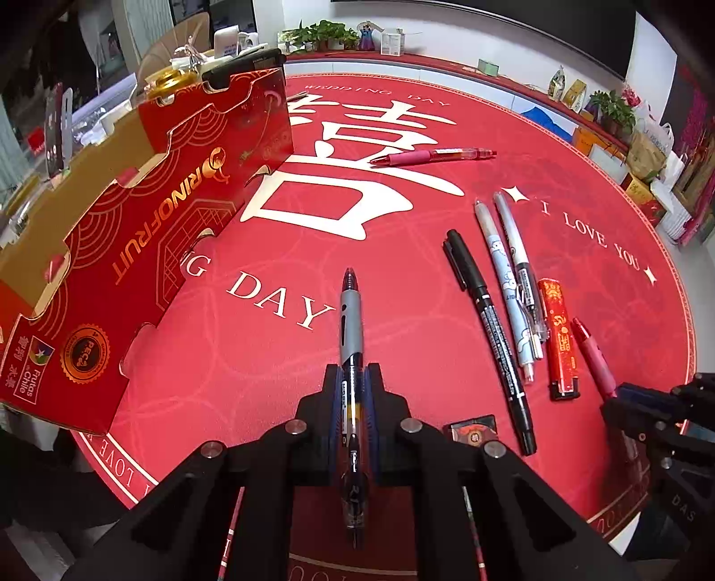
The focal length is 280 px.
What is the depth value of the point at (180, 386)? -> 12.7 cm.
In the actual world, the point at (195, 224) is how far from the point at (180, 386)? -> 10.2 cm.
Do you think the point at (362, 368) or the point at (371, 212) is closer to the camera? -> The point at (362, 368).
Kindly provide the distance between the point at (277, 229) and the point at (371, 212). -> 6.7 cm.
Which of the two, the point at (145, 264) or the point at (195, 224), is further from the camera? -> The point at (195, 224).
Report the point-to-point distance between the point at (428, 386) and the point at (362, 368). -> 3.4 cm.
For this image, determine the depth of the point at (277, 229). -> 18.1 cm.
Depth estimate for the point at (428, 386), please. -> 12.6 cm.
